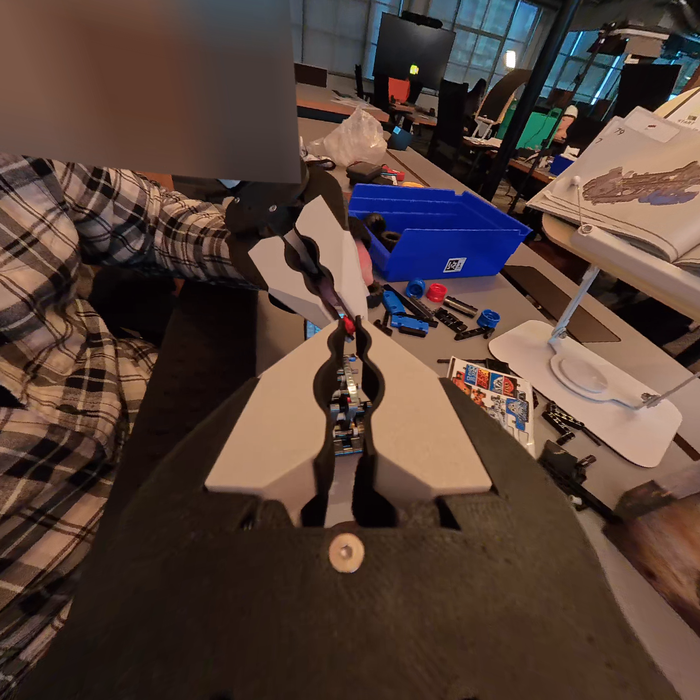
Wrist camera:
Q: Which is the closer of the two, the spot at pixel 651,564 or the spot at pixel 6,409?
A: spot at pixel 6,409
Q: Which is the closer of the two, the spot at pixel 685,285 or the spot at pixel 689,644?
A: spot at pixel 689,644
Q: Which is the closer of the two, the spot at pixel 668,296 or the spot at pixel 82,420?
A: spot at pixel 82,420
